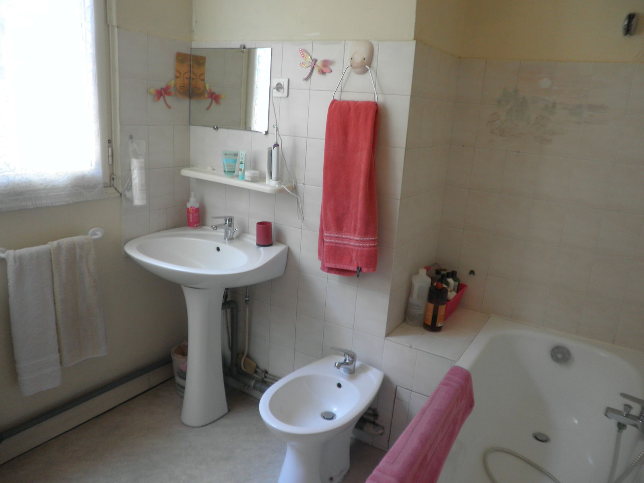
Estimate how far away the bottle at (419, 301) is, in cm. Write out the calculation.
Edges: (423, 268), (413, 325)
Physical size ≈ 27.2 cm
Size in the image = √((423 − 413)² + (325 − 268)²) = 58 px
Focal length ≈ 480 px
Depth = focal length × physical size / size in the image = 480 × 27.2 / 58 = 225.1 cm
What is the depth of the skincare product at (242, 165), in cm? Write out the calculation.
Edges: (242, 150), (240, 180)
Physical size ≈ 13.5 cm
Size in the image = √((242 − 240)² + (180 − 150)²) = 30 px
Depth = focal length × physical size / size in the image = 480 × 13.5 / 30 = 216.0 cm
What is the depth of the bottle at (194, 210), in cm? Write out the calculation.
Edges: (192, 192), (193, 227)
Physical size ≈ 17.6 cm
Size in the image = √((193 − 192)² + (227 − 192)²) = 35 px
Depth = focal length × physical size / size in the image = 480 × 17.6 / 35 = 241.4 cm
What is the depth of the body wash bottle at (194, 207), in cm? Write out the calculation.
Edges: (192, 192), (193, 227)
Physical size ≈ 17.7 cm
Size in the image = √((193 − 192)² + (227 − 192)²) = 35 px
Depth = focal length × physical size / size in the image = 480 × 17.7 / 35 = 242.7 cm
